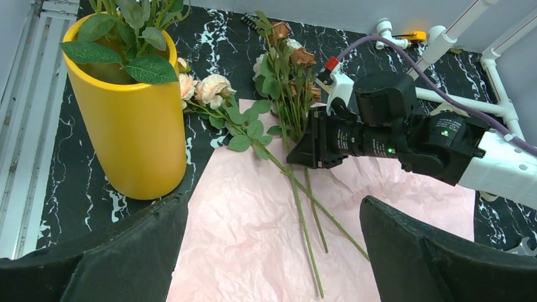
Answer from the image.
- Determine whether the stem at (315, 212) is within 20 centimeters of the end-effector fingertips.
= no
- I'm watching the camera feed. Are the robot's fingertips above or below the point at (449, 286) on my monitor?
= above
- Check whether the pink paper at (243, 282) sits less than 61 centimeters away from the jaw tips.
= yes
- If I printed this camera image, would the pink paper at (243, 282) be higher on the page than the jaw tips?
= no
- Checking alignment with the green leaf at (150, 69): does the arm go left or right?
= left
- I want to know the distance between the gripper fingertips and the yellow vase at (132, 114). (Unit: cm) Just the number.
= 18.3
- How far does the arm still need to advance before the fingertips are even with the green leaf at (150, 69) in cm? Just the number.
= 13.8
